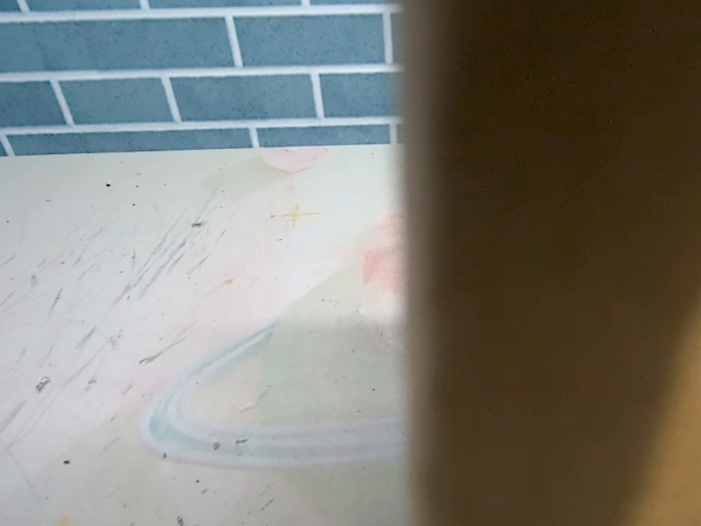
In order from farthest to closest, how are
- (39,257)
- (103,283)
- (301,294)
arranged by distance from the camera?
(39,257) > (103,283) > (301,294)

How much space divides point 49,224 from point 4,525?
0.748 feet

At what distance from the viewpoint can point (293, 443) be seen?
0.656 ft

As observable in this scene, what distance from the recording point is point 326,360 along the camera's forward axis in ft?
0.774

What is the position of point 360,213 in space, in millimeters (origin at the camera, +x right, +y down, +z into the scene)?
(9, -28, 347)

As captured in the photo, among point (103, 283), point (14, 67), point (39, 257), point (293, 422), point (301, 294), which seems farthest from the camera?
point (14, 67)

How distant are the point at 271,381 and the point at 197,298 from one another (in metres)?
0.080

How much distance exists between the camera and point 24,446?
22.0 cm

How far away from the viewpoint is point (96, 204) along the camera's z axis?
15.57 inches

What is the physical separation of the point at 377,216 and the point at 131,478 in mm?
197

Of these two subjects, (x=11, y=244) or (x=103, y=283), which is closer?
(x=103, y=283)

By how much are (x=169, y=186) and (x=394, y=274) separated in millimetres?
205

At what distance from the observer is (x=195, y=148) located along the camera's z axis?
0.514m

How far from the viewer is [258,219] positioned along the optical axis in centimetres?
35.6

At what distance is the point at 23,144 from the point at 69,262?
0.252m

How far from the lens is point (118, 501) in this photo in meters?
0.191

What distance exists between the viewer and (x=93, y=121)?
513 mm

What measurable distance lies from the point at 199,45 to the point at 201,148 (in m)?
0.084

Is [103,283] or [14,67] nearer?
[103,283]

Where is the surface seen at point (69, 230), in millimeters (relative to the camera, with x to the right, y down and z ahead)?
(-174, -17, 370)

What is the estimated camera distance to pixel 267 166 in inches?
16.68

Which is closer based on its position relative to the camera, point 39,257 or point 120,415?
point 120,415

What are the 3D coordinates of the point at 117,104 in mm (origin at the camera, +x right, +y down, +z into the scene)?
(-195, -125, 502)
